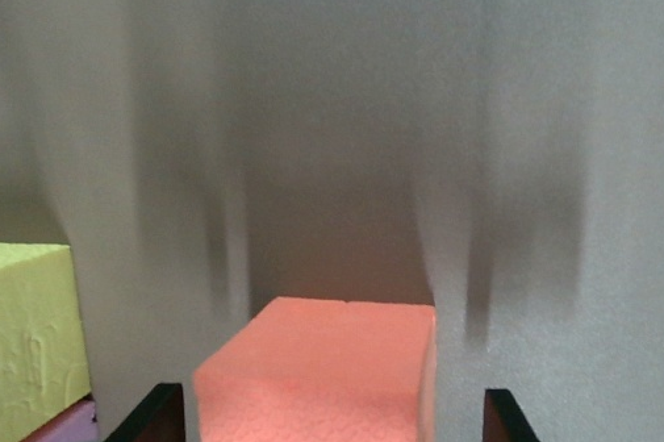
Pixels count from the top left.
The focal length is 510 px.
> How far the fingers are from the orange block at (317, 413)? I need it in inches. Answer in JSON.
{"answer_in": 1.9}
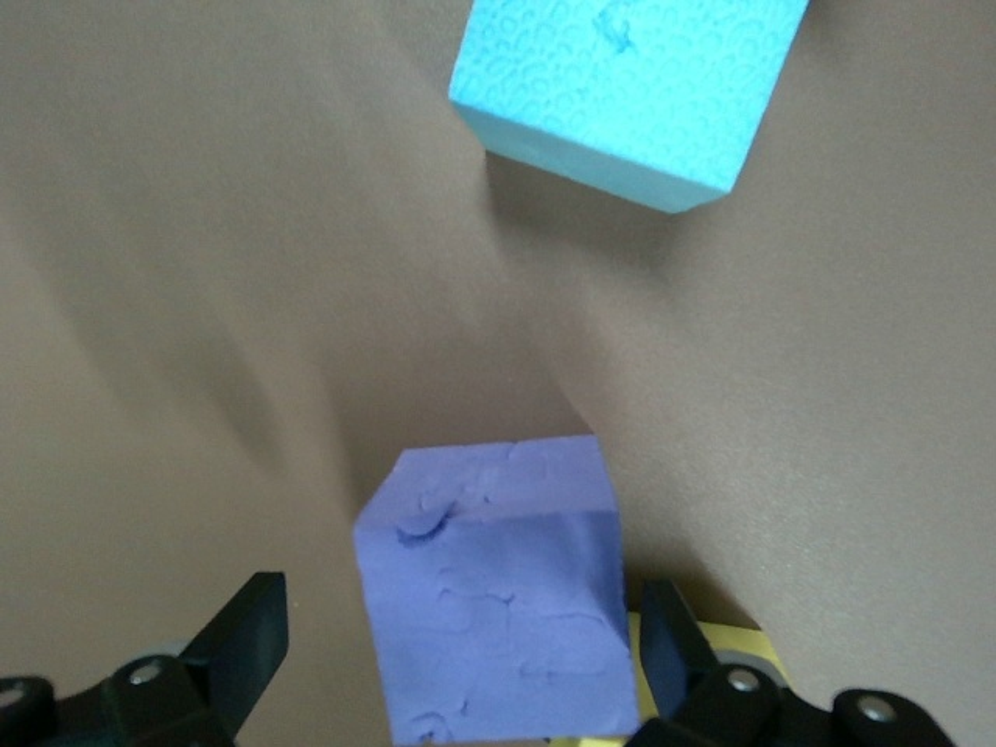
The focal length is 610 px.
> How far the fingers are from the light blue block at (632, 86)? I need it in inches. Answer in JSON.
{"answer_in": 5.2}
